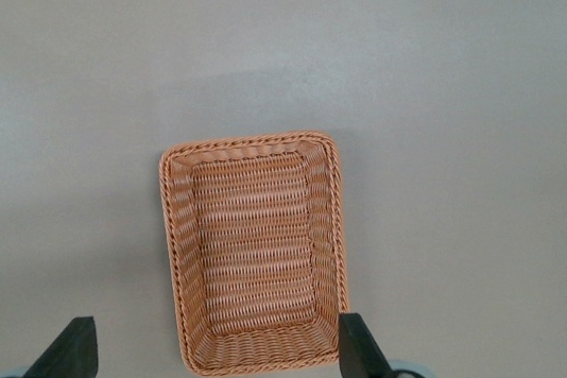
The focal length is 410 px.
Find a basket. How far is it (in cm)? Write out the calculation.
Position in the image: (251, 203)
Edge pixels: (246, 138), (269, 370)
Apparent span = sqrt((269 - 246)**2 + (370 - 138)**2) = 233 px
True span ~ 32.6 cm
Depth = focal length * true span / apparent span = 410 * 32.6 / 233 = 57.4 cm
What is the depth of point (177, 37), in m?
0.59
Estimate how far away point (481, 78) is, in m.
0.61
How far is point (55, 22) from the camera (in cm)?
59.0
